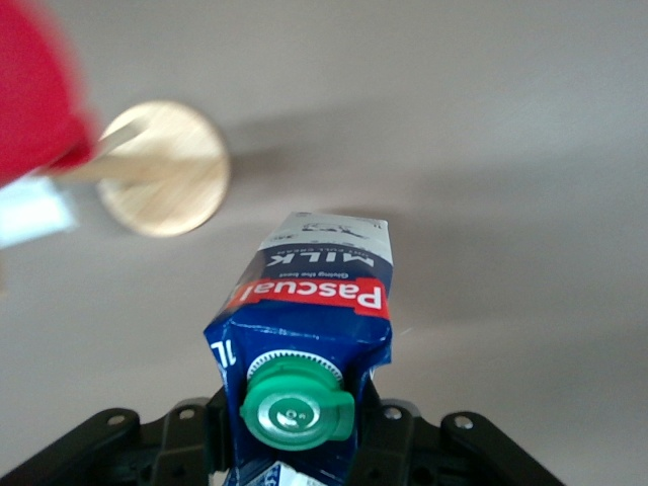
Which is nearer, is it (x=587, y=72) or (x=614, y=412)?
(x=587, y=72)

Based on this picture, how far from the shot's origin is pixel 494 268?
15.16 inches

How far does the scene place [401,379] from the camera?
1.335 ft

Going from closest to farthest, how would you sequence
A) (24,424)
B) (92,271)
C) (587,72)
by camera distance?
(587,72), (92,271), (24,424)

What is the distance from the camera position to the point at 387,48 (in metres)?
0.355

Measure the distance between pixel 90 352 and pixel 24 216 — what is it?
22.6 cm

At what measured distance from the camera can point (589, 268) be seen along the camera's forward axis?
0.382m

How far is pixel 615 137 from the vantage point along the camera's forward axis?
36.1 centimetres

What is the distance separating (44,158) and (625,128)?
443 millimetres

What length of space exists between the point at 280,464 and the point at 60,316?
387 mm

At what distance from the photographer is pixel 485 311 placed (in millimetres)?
392

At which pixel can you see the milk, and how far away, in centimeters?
[319, 294], 13.8 centimeters

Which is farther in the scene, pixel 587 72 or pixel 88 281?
pixel 88 281

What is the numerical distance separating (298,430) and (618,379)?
0.423m

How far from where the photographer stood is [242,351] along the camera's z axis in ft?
0.403

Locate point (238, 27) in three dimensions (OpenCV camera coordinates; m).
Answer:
(-0.081, -0.201, 0.357)

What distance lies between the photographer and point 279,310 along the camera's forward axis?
0.126 meters

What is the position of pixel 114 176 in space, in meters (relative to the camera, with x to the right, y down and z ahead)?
(-0.155, -0.052, 0.284)
